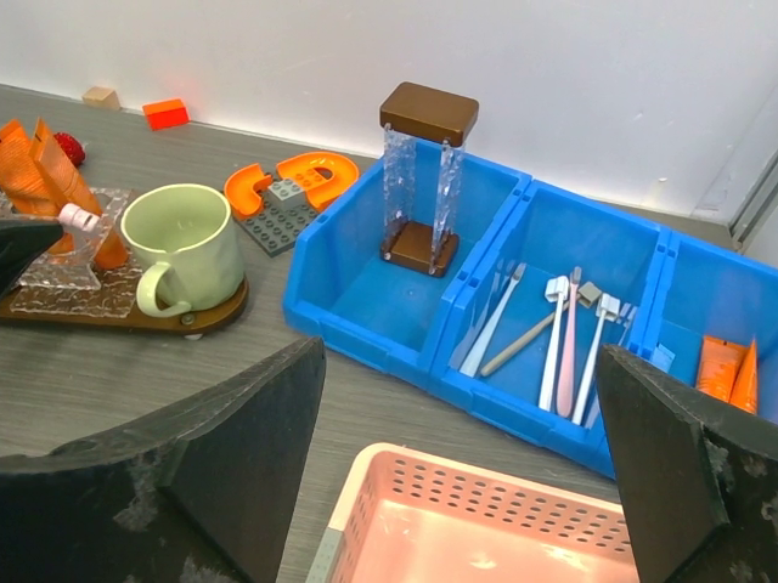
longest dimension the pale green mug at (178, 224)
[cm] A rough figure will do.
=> 12 cm
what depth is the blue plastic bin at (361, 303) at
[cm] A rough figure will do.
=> 56 cm
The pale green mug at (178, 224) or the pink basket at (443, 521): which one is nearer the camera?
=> the pink basket
